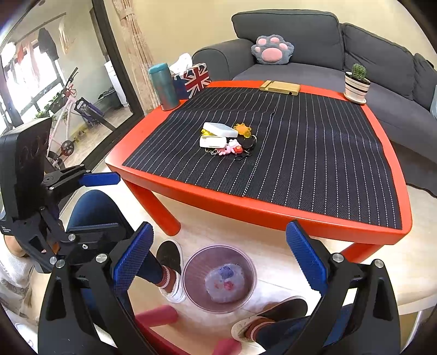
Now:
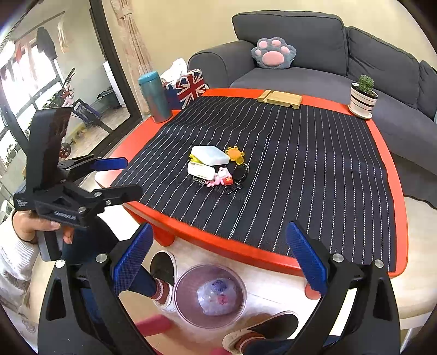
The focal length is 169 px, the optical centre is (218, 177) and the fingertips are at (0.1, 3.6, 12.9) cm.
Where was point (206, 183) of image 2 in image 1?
[218, 152]
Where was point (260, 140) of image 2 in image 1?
[264, 118]
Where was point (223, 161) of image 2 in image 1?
[232, 134]
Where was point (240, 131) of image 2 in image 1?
[246, 112]
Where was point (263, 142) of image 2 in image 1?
[267, 120]
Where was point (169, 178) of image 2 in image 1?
[181, 153]
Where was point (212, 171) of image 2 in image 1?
[223, 141]
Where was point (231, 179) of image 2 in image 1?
[241, 148]
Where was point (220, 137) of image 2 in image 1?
[228, 117]
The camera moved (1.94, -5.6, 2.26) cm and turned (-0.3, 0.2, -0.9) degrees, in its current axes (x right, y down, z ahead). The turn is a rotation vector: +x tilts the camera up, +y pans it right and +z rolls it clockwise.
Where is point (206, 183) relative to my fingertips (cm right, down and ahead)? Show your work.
Match in image 1: (218, 152)
Lens distortion: small
Corrected for the turn = (218, 152) rotated by (0.3, -0.2, 0.9) degrees = (218, 151)
Shift in y = 151 - 183 = -32 px
Pixels from centre = 151 - 177 = -26 px
Depth = (focal length · move down - pixels from centre · move ahead) / shift = (169 · (-5.6) - (-26) · 2.26) / (-32) = (-946.4 - (-58.76)) / (-32) = -887.64 / (-32) = 27.7 cm
Right of the camera = (x - centre x) · depth / focal length = (206 - 218) · 27.7 / 169 = -2.0 cm
Down from the camera = (y - centre y) · depth / focal length = (183 - 177) · 27.7 / 169 = 1.0 cm
From the fingertips = (right, down, depth) - fingertips = (-2.0, 1.0, 27.7) - (0.1, 3.6, 12.9) = (-2.1, -2.6, 14.8) cm
Between the fingers? no
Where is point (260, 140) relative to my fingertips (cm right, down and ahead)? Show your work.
Match in image 1: (264, 118)
Lens distortion: too large to triangulate
Depth by eye ≈ 32.9 cm
Right of the camera ≈ 8.5 cm
Down from the camera ≈ -7.5 cm
From the fingertips = (right, down, depth) - fingertips = (8.5, -7.5, 32.9) - (0.1, 3.6, 12.9) = (8.4, -11.1, 20.0) cm
Between the fingers? no
